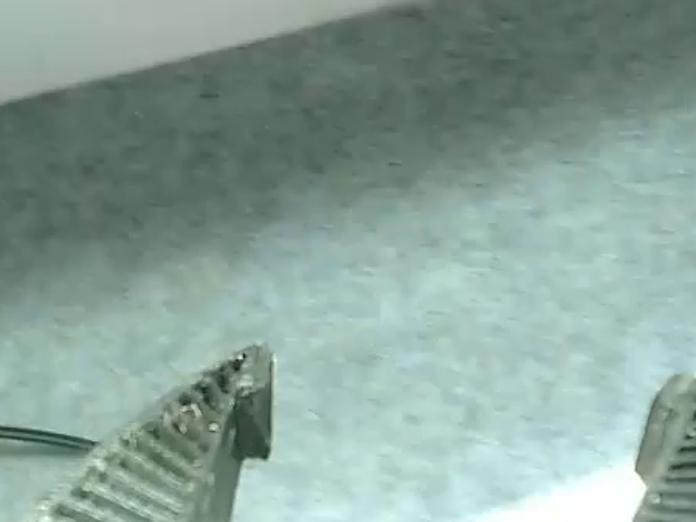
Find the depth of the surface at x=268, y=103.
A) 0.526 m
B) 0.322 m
B)
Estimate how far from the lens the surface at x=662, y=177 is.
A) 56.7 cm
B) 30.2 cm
B)
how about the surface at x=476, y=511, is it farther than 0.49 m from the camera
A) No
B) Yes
A)
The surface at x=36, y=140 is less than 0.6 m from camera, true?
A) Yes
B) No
A)
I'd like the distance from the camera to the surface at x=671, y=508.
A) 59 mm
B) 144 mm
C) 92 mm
C)
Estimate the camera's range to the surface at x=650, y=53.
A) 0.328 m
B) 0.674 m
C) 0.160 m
A)
